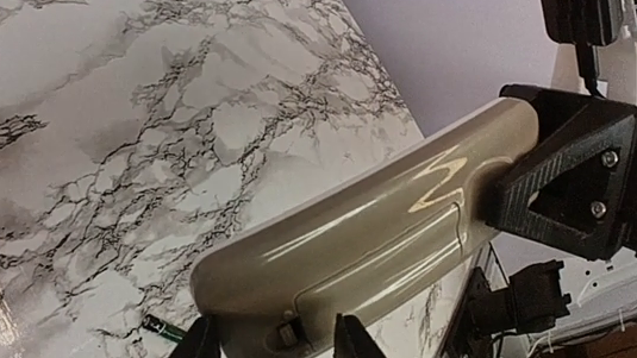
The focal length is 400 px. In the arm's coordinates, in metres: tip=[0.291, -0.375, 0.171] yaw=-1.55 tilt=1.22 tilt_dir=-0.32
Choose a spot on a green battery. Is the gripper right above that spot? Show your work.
Green battery: at (155, 325)
Going straight down, the gripper lands at: (273, 335)
Gap right in the image ≈ 0.040 m (as if seen from straight overhead; perspective puts the point's pixel left of the landing spot)
Gap up in the image ≈ 0.024 m
Image right, in the arm's axes = (cos(yaw), sin(yaw)) = (cos(-1.55), sin(-1.55)) = (0.021, -1.000)
Image up, in the arm's axes = (-sin(yaw), cos(yaw)) = (1.000, 0.021)
Move = gap right × image right + gap up × image up = 0.040 × (0.021, -1.000) + 0.024 × (1.000, 0.021) = (0.025, -0.039) m
Goal = tip + move = (0.291, -0.375) + (0.025, -0.039) = (0.316, -0.414) m
Distance to move = √(0.025² + (-0.039)²) = 0.046 m
Lined up (within 0.02 m)? 0.046 ≥ 0.02, so no
